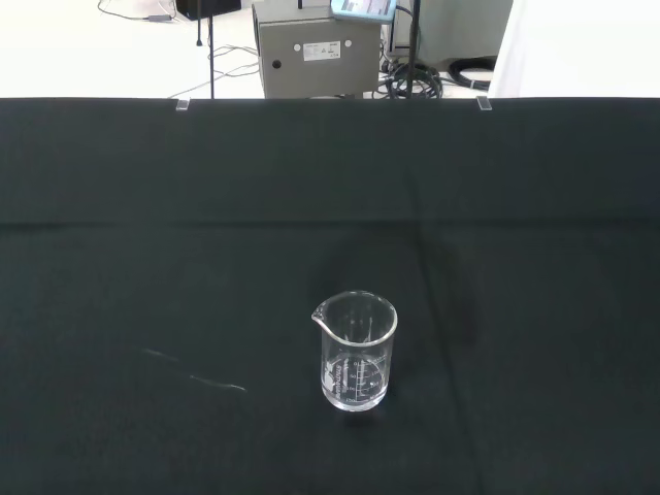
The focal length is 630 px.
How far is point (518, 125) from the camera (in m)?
1.012
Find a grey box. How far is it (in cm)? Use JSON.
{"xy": [321, 46], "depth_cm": 196.4}
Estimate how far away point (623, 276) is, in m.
0.745
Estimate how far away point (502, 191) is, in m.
0.872
